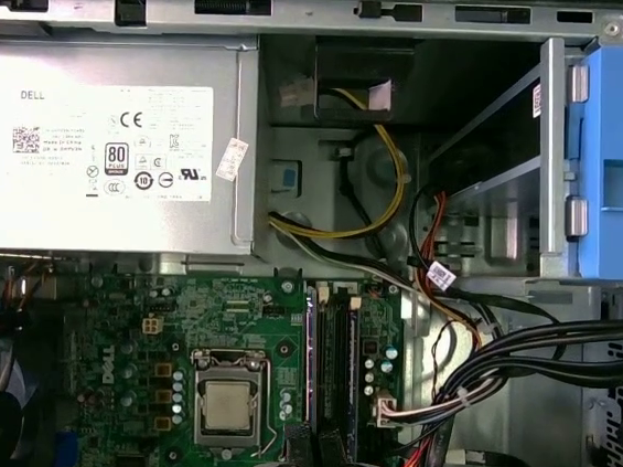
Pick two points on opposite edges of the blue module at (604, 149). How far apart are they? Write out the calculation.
Actual span ≈ 7.9 cm
Edges: (604, 49), (604, 278)
Apparent span = 278 - 49 = 229 px
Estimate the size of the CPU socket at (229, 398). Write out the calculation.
Actual span ≈ 6.5 cm
Edges: (229, 350), (229, 447)
Apparent span = 447 - 350 = 97 px
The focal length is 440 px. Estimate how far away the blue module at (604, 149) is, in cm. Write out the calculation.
Depth = focal length · actual span / apparent span = 440 · 7.9 / 229 = 15.2 cm
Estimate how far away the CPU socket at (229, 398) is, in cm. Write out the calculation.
Depth = focal length · actual span / apparent span = 440 · 6.5 / 97 = 29.5 cm
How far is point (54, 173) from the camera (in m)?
0.161
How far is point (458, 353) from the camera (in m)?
0.317
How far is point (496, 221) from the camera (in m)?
0.308
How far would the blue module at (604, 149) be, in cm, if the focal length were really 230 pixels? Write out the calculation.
Depth = focal length · actual span / apparent span = 230 · 7.9 / 229 = 7.9 cm
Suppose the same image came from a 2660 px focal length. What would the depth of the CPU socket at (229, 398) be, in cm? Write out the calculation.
Depth = focal length · actual span / apparent span = 2660 · 6.5 / 97 = 178.2 cm
